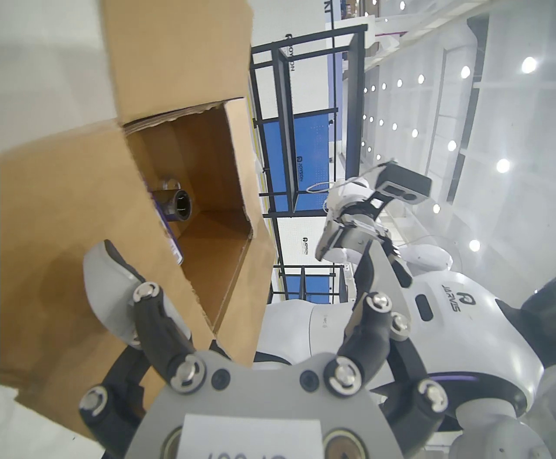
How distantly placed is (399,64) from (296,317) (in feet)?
22.993

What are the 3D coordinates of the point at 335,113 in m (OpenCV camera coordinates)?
(0.906, -1.558, 2.662)

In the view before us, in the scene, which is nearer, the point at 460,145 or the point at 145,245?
the point at 145,245

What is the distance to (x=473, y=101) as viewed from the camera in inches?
145.75

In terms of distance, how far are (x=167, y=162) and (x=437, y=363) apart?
0.622m

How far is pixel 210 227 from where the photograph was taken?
43.7 cm

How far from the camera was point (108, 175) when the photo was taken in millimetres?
110

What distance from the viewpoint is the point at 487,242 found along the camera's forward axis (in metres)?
3.822

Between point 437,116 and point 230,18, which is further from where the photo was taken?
point 437,116

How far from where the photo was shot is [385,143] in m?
5.714

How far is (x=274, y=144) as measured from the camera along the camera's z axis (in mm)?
2971

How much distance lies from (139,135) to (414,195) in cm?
42.3

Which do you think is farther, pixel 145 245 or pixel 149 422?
pixel 145 245

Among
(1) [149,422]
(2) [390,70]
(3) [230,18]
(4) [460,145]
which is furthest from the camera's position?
(2) [390,70]

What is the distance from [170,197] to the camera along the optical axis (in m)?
0.303

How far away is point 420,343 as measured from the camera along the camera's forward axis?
1.265 ft

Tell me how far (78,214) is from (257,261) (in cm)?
32.9

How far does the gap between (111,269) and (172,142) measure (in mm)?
397

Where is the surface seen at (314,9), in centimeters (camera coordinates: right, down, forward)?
(53.5, -245.8, 211.3)

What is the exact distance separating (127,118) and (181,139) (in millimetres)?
327

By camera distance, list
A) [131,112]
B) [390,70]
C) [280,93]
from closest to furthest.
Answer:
[131,112] → [280,93] → [390,70]

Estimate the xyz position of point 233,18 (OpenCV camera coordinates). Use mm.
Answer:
(-37, -247, 224)

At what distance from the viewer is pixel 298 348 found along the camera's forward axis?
0.520 m
